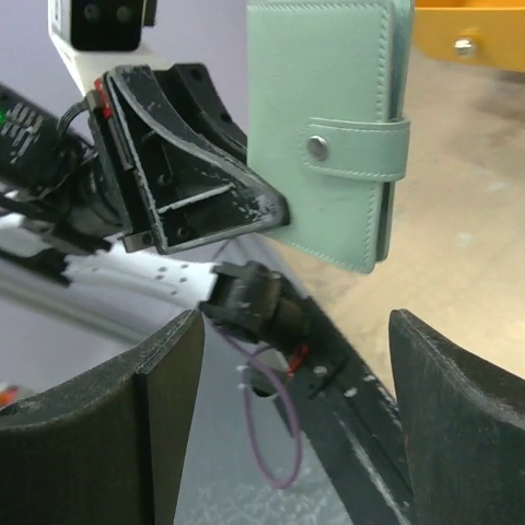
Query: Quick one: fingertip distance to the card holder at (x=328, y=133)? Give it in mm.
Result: 74 mm.
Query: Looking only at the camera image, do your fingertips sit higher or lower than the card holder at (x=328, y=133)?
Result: Lower.
